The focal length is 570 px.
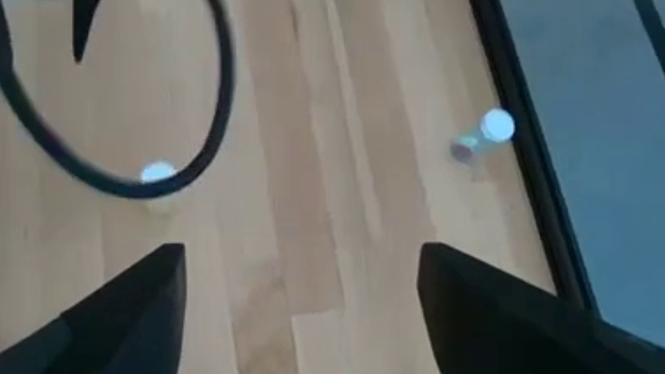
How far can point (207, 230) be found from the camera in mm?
457

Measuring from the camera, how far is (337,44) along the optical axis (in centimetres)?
55.2

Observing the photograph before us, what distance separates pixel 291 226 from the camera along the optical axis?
482mm

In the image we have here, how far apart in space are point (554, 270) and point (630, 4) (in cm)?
177.6

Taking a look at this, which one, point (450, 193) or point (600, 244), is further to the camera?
point (600, 244)

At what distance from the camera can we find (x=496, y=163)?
0.565m

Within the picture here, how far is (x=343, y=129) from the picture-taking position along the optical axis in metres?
0.525

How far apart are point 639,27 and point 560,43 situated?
324 millimetres

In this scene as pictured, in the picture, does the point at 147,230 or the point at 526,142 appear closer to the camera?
the point at 147,230

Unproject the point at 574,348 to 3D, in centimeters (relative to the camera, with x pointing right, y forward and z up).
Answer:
(2.7, 7.1, -1.9)

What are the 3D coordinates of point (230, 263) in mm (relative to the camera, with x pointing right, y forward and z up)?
(-84, 455, -62)

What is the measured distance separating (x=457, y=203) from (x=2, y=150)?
396 millimetres

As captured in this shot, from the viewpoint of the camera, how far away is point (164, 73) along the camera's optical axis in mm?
488

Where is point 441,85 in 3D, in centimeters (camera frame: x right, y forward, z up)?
(10.3, 57.3, 9.9)

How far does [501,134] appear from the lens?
497 millimetres

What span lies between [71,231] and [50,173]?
5.2cm

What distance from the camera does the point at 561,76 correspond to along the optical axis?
181.1 centimetres

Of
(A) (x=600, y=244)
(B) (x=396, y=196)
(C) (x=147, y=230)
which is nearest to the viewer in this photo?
(C) (x=147, y=230)

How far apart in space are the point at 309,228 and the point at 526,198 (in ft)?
0.700

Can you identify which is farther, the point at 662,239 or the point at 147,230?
the point at 662,239

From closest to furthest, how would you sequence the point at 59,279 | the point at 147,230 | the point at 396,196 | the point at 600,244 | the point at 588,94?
the point at 59,279 → the point at 147,230 → the point at 396,196 → the point at 600,244 → the point at 588,94

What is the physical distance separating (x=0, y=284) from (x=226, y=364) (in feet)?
0.595

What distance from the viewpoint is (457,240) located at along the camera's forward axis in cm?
52.6
